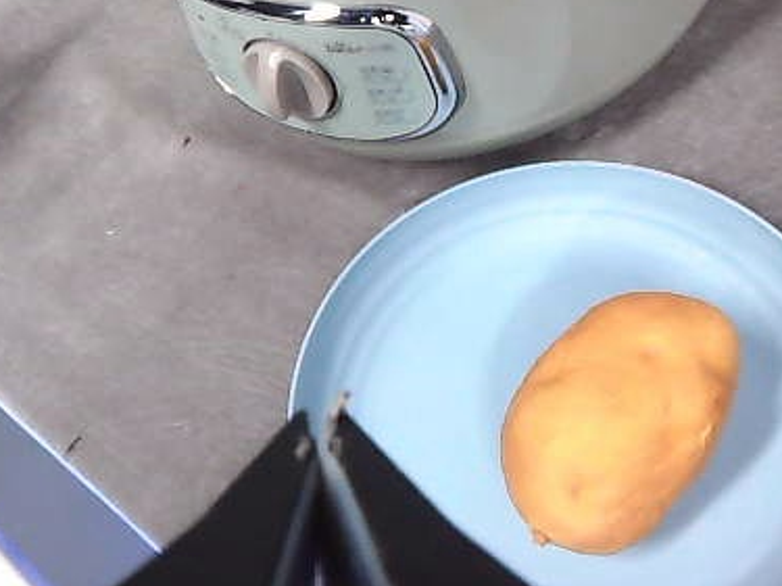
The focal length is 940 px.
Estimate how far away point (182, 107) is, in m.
0.486
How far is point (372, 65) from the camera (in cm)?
34.1
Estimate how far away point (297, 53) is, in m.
0.345
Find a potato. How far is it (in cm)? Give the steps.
Pixel: (612, 424)
Endpoints: (531, 526), (708, 304)
Size in pixels = √((708 - 531)² + (526 - 304)²) = 284 px
Actual size ≈ 9.1 cm
Distance from the camera = focal length · actual size / size in pixels = 940 · 9.1 / 284 = 30.1 cm
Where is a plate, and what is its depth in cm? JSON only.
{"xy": [436, 320], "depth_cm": 38.0}
